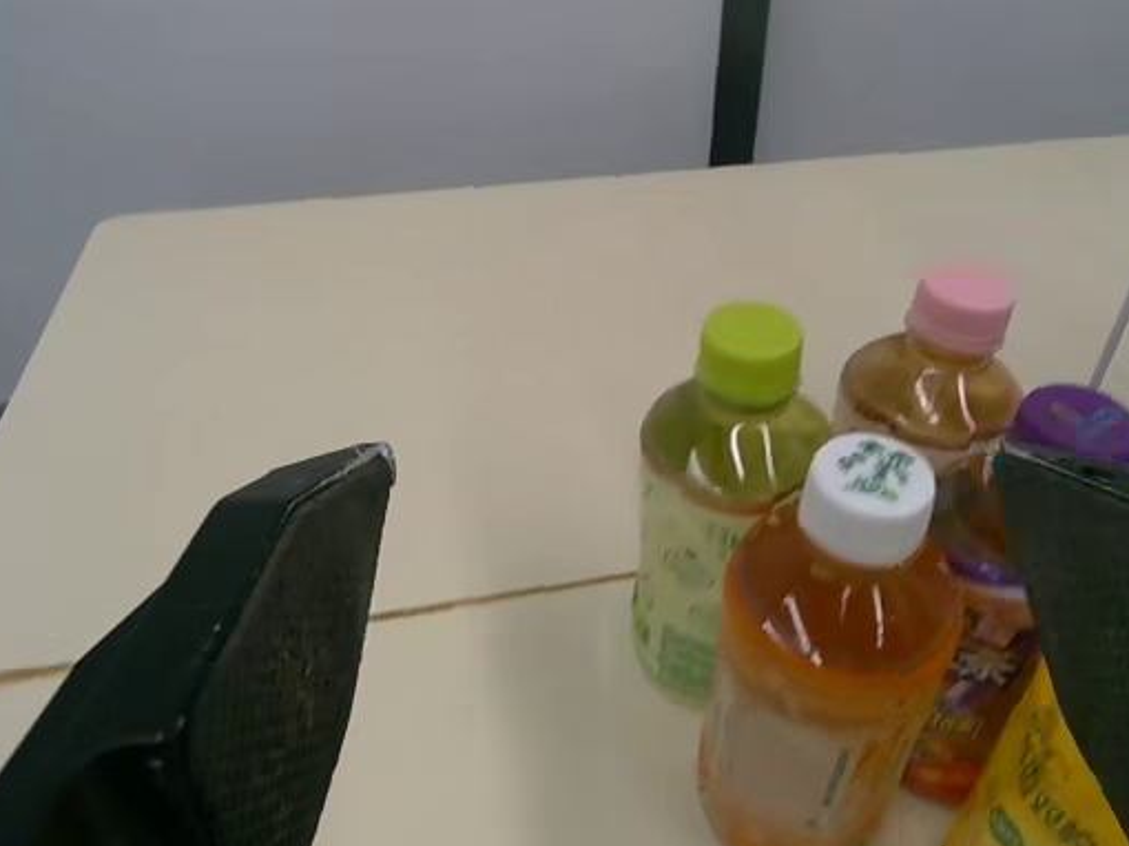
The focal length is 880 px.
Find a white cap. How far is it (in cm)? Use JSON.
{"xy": [868, 494], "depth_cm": 19.8}
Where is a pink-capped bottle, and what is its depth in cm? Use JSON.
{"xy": [928, 384], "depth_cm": 27.6}
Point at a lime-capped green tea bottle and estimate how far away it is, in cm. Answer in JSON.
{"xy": [731, 439], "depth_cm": 25.8}
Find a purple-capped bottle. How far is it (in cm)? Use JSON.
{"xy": [1065, 419], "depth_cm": 22.2}
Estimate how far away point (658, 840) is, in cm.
28.7
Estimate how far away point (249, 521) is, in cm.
7.4
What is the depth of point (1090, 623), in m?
0.082
